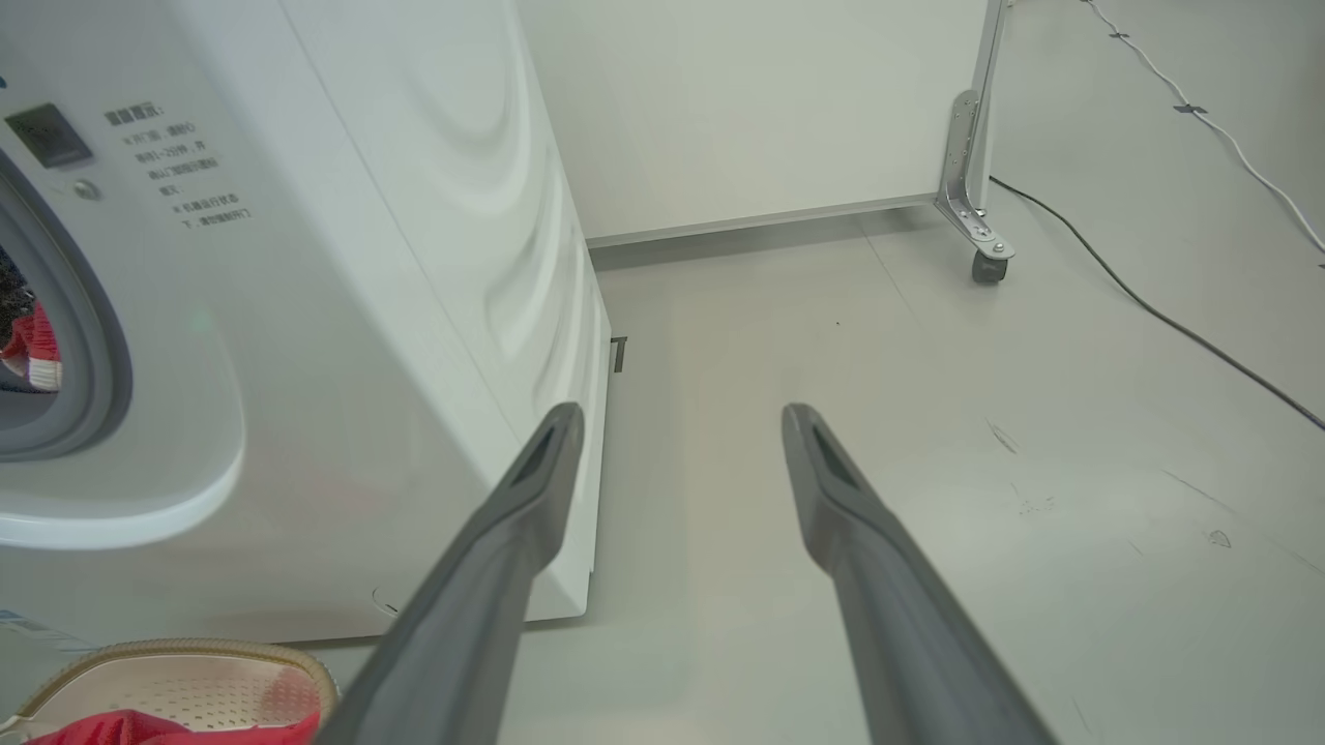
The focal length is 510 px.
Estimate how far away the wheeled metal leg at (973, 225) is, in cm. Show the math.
Physical span ~ 26.4 cm
Opposite edges: (950, 120), (987, 283)
Span in pixels = sqrt((987 - 950)**2 + (283 - 120)**2) = 167 px
Depth = focal length * physical span / span in pixels = 510 * 26.4 / 167 = 80.6 cm
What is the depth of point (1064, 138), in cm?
112.8
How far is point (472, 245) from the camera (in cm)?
34.6
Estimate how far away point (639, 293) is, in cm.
94.5
